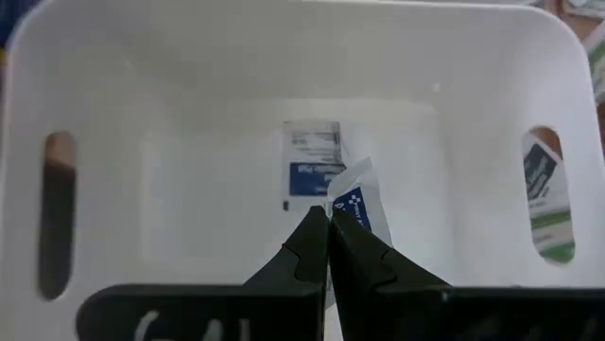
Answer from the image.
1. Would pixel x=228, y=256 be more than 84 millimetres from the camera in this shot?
Yes
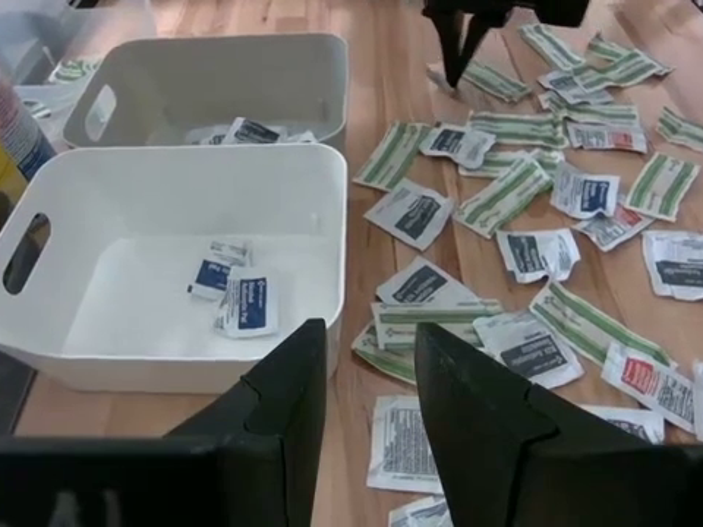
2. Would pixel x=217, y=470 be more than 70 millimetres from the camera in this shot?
No
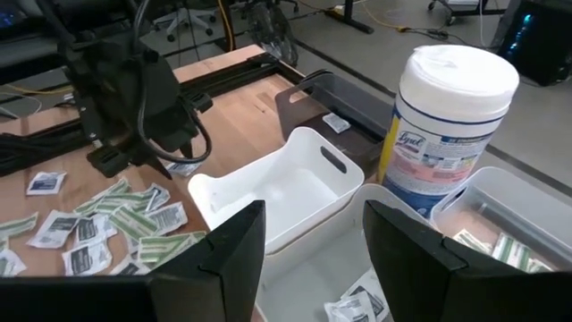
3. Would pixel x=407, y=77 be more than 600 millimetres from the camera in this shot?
No
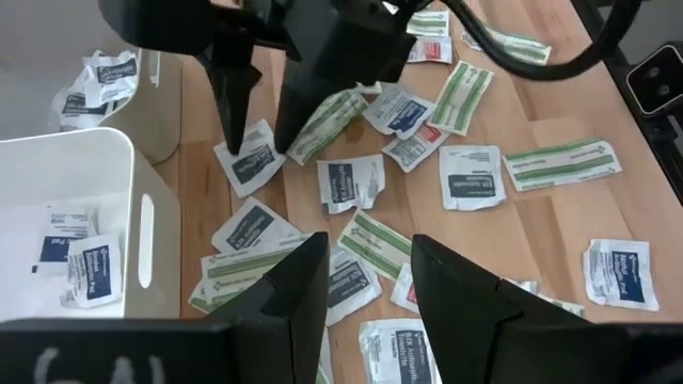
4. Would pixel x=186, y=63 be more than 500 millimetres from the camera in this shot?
No
